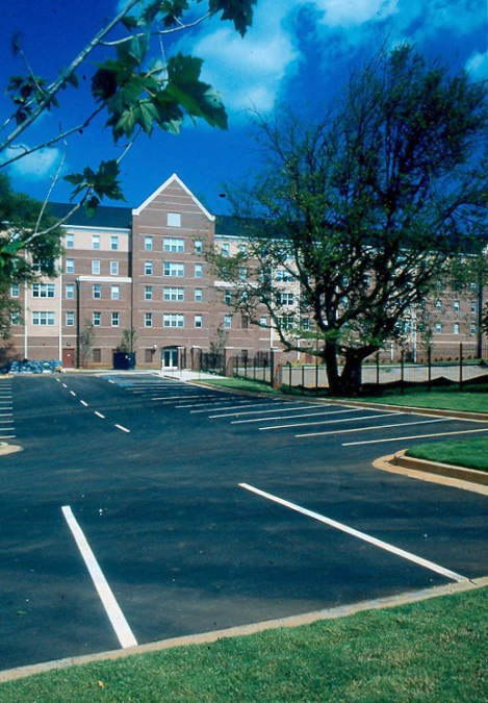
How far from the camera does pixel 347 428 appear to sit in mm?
17344

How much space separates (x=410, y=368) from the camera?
43.0 metres

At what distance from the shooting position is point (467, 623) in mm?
4391

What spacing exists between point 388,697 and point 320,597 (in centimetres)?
177

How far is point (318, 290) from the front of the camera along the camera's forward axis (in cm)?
2903

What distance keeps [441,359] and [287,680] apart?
2485 inches

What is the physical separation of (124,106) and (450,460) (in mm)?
10046

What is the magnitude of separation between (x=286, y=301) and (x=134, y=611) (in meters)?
28.3

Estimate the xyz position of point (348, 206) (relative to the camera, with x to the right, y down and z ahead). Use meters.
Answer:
(4.55, -6.33, 26.22)

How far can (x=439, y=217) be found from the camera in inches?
1029

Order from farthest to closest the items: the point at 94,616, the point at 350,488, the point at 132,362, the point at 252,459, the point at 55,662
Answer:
the point at 132,362
the point at 252,459
the point at 350,488
the point at 94,616
the point at 55,662

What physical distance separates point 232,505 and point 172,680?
4.93 metres

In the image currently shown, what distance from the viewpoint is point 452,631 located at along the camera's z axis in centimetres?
425

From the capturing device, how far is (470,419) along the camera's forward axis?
18656 millimetres

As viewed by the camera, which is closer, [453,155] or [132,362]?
[453,155]

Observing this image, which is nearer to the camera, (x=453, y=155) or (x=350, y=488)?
(x=350, y=488)

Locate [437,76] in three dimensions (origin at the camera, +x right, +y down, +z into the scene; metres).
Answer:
(8.38, -11.90, 25.95)

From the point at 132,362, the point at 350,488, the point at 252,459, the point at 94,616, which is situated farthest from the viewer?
the point at 132,362

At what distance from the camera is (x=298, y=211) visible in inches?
1090

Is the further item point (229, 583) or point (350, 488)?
point (350, 488)

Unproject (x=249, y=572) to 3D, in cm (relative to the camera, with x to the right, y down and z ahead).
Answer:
(5, 214, 582)

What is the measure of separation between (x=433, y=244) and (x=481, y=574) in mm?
22400

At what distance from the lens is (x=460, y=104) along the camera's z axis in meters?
26.2
